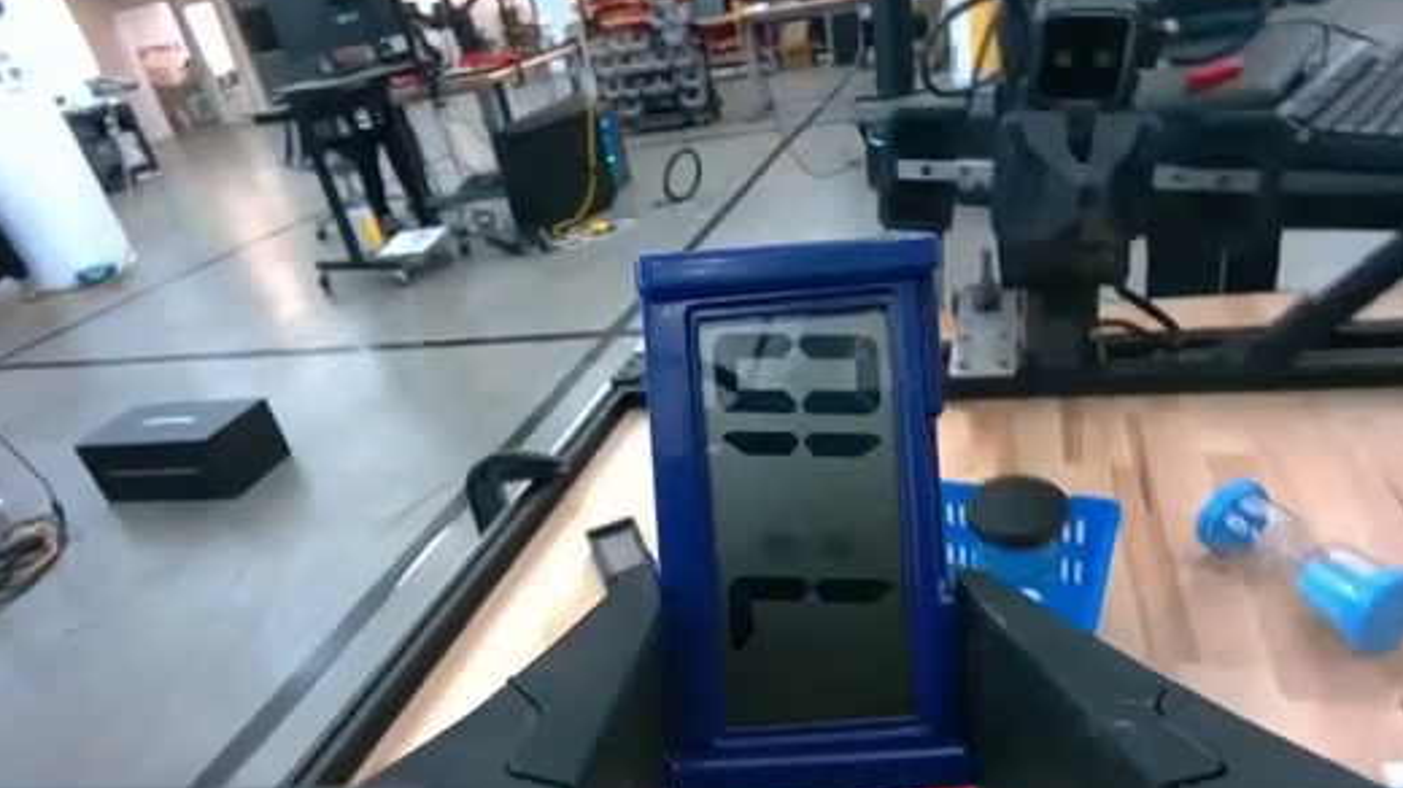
The dark display is approximately 2.1 cm in width.
At full length, the dark display measures close to 4.6 cm.
The distance between the lens and the dark display is 9.9 cm.
